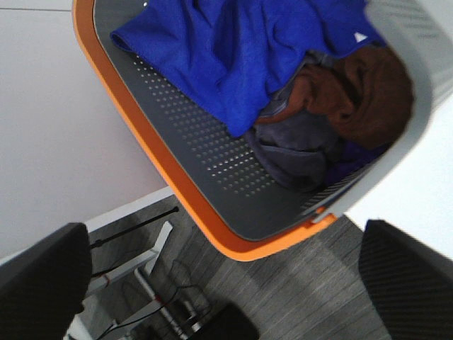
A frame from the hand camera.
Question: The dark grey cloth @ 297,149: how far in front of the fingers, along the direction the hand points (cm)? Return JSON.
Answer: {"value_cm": 28.8}

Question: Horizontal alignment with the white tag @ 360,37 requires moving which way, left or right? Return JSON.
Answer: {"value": "right"}

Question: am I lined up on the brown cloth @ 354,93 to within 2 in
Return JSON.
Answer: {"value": false}

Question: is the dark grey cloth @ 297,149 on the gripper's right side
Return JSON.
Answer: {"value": true}

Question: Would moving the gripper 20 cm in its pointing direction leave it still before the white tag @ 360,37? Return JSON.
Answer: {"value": true}

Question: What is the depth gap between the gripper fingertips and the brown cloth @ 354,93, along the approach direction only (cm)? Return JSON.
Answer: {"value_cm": 27.9}

